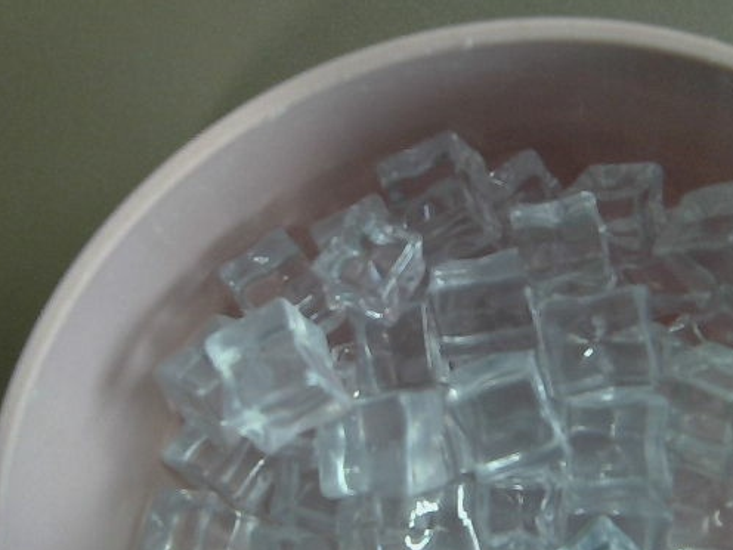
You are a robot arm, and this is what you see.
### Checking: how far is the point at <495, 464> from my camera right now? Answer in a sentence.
The estimated depth of the point at <495, 464> from the camera is 0.16 meters.

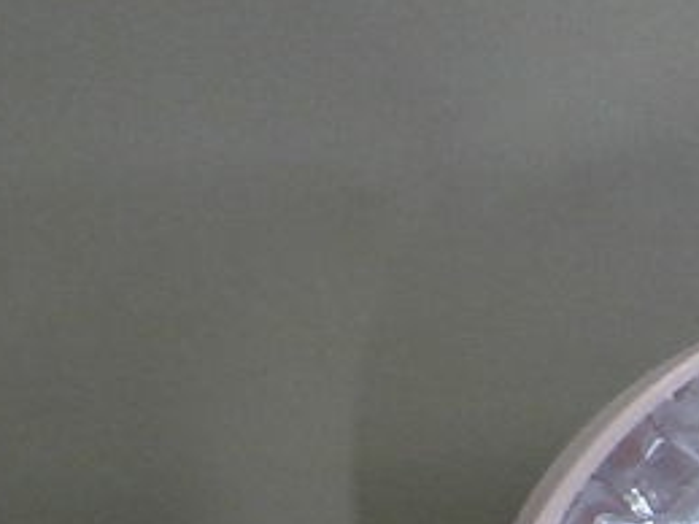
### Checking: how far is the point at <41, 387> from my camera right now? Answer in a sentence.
The estimated depth of the point at <41, 387> from the camera is 0.34 meters.

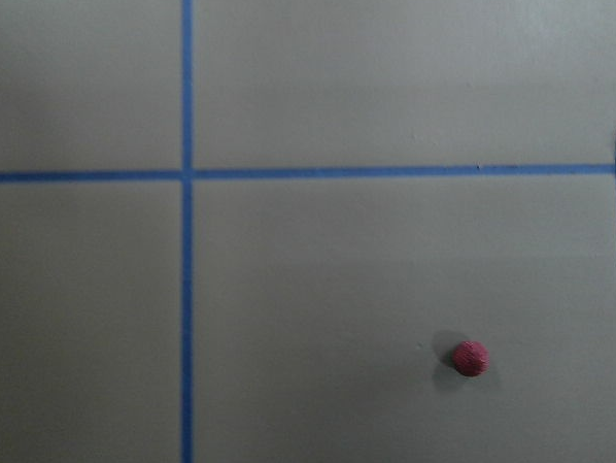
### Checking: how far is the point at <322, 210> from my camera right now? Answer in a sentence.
The estimated depth of the point at <322, 210> from the camera is 0.43 meters.

